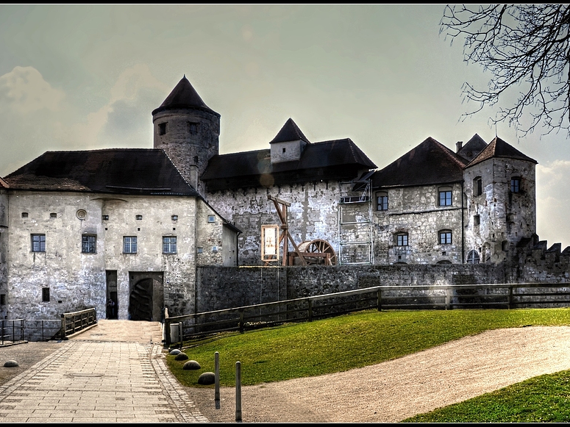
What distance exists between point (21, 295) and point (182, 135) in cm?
1760

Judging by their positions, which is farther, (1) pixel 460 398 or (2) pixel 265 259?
(2) pixel 265 259

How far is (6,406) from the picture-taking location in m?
10.9

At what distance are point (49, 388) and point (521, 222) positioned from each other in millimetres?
27861

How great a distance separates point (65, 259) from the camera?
38412 millimetres

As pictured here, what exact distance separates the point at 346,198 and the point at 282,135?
334 inches

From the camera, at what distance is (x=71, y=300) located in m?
38.0

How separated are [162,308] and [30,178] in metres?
11.4

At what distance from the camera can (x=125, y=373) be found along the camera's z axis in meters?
15.6

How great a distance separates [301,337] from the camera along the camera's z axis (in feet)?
64.9

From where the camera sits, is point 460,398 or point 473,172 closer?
point 460,398

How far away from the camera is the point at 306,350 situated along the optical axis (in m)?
17.7

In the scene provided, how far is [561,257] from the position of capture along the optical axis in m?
30.8

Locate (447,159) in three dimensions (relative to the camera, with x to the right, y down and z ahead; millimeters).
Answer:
(10402, -3486, 41746)

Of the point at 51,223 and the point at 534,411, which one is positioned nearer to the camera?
the point at 534,411

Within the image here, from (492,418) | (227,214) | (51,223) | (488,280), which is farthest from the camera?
(227,214)

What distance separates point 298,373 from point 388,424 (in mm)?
6825

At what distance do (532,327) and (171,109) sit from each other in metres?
38.1

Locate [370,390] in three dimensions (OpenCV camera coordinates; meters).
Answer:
(1.62, 3.37, 12.37)

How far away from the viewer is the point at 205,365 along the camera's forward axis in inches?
697

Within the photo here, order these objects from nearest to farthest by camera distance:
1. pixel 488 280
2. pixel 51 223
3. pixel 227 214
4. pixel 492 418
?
pixel 492 418, pixel 488 280, pixel 51 223, pixel 227 214

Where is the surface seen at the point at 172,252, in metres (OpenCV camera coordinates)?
(-6.82, 2.36, 39.25)

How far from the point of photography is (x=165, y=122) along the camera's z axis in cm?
5015
